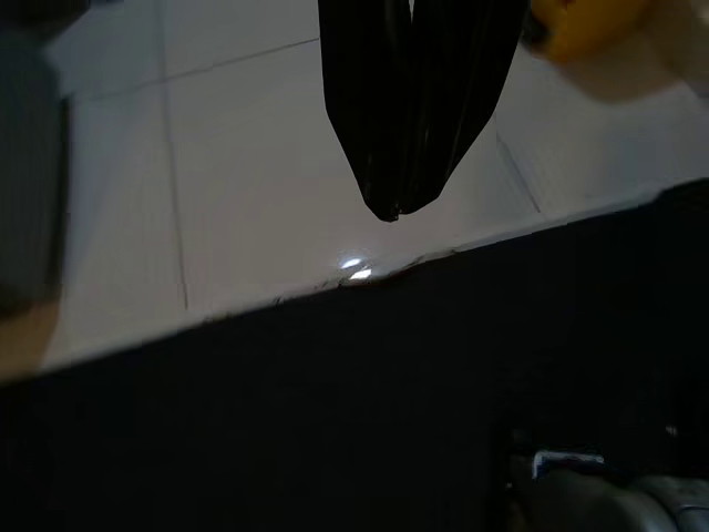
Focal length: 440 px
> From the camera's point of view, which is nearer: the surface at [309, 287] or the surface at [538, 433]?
The surface at [538, 433] is nearer.
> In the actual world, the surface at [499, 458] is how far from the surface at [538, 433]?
It's about 59 mm.
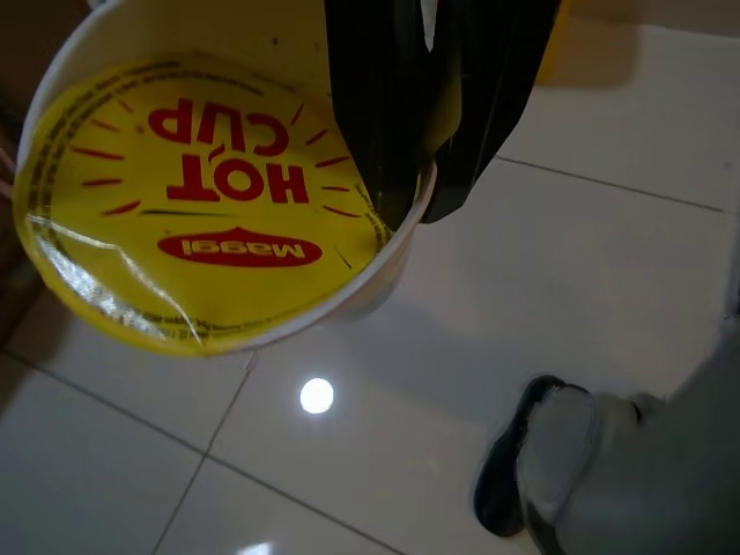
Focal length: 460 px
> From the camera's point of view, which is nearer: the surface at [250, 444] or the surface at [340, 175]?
The surface at [340, 175] is nearer.
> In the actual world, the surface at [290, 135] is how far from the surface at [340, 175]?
It's about 18 mm.
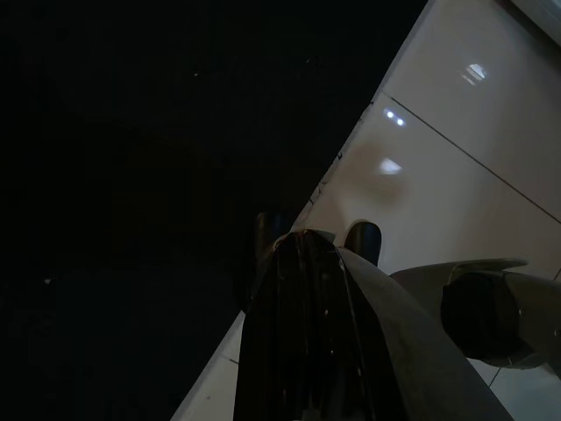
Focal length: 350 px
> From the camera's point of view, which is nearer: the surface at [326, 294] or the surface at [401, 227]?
The surface at [326, 294] is nearer.
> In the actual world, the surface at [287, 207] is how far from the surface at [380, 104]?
It's about 281 mm.
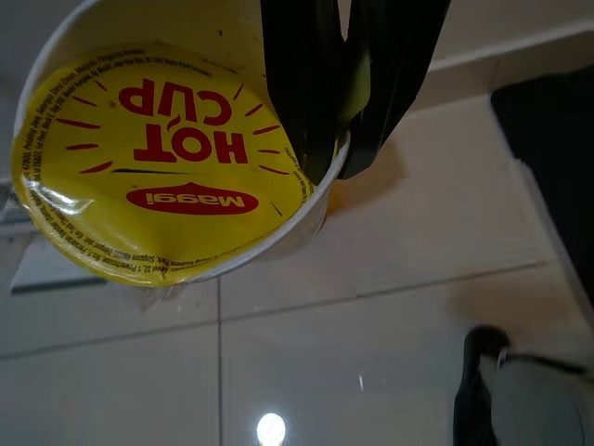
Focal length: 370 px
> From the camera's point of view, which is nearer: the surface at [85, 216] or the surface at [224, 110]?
The surface at [85, 216] is nearer.
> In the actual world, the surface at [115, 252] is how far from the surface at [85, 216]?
It's about 14 mm.
